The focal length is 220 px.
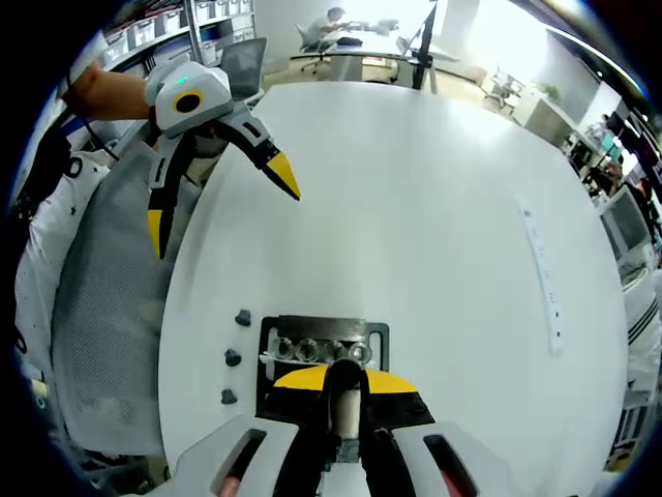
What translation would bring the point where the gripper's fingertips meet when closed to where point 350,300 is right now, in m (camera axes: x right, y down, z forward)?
(0.005, -0.020, 0.116)

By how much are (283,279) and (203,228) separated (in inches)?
6.18

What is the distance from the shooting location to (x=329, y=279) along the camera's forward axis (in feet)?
0.82

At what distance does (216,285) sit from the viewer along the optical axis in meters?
0.24

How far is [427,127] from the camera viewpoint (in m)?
0.40

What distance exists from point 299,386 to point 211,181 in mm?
369

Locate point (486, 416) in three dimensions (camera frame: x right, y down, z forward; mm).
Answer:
(183, 194, 181)

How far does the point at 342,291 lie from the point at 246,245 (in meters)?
0.14

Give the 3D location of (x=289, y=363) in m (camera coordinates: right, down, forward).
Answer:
(-0.045, 0.086, 0.171)

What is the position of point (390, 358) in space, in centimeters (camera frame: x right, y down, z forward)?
(5.2, 10.2, 21.6)

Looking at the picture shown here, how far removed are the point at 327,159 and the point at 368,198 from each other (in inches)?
4.11

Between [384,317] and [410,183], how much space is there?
0.689 feet

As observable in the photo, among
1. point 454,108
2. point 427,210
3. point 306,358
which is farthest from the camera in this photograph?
point 454,108

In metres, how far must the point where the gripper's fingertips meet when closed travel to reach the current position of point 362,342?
0.06

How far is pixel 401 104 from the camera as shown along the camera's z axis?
44.1 cm

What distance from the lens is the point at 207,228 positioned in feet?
0.91

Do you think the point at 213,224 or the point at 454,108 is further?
the point at 454,108

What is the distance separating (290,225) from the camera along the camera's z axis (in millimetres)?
280

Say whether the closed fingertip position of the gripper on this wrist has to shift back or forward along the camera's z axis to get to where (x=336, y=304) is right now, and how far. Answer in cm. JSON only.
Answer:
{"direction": "forward", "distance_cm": 11.4}

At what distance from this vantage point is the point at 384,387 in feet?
0.27

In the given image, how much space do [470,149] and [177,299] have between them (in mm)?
602

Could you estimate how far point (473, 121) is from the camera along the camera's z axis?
442mm

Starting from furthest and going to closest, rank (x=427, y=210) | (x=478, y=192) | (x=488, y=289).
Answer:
(x=478, y=192) > (x=427, y=210) > (x=488, y=289)

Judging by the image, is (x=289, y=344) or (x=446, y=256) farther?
(x=446, y=256)

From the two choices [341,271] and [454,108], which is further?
[454,108]

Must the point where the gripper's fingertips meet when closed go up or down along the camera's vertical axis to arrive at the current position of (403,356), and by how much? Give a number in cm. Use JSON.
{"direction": "down", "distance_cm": 4.0}

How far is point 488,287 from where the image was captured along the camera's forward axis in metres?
0.25
